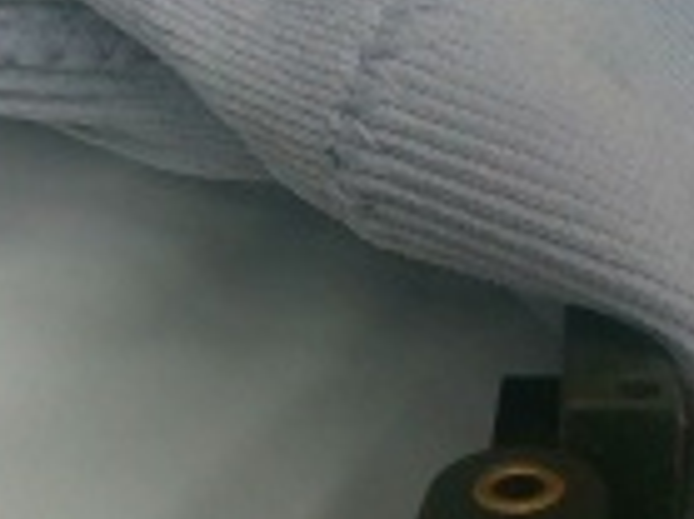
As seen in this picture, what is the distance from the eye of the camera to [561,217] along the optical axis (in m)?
0.090

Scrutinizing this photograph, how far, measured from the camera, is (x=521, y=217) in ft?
0.297

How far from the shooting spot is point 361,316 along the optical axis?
13.7cm

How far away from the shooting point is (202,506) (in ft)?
0.424

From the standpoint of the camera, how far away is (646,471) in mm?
77

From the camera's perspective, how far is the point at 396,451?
0.425 ft

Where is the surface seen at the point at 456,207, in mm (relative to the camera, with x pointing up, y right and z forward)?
(4, 10, 93)

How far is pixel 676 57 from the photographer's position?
14.0 cm

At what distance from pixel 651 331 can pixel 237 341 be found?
0.208ft

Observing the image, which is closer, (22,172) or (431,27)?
(431,27)

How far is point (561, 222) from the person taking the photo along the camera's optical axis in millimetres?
89

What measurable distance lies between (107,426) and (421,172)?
0.195ft

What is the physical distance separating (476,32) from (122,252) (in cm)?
6.5

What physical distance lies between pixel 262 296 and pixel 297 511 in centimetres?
2.8

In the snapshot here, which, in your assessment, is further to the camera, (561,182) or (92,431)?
(92,431)

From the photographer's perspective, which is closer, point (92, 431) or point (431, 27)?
point (431, 27)

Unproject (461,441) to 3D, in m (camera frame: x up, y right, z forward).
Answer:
(-0.022, 0.014, 0.129)

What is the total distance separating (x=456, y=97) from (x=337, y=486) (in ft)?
0.178

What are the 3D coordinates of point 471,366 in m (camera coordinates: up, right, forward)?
(-0.013, 0.015, 0.129)

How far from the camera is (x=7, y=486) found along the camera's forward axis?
0.133 metres
